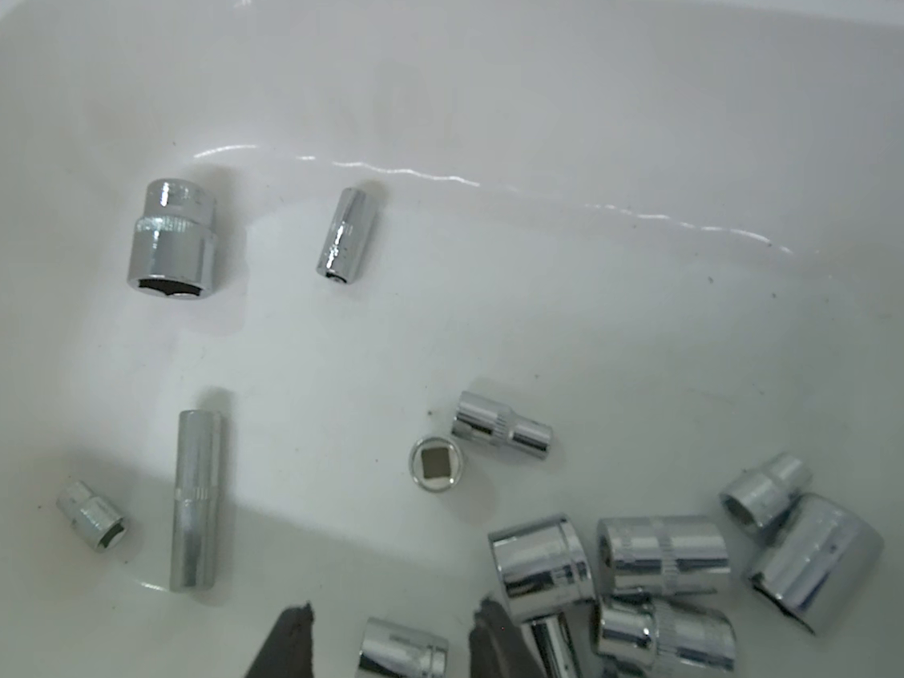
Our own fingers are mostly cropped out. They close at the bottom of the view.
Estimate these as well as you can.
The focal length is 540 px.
For the fingers to line up with the small chrome socket at (486, 422), the hand should shift 27 mm to the right.
Looking down the gripper's axis, the fingertips are behind the small chrome socket at (486, 422) by 60 mm.
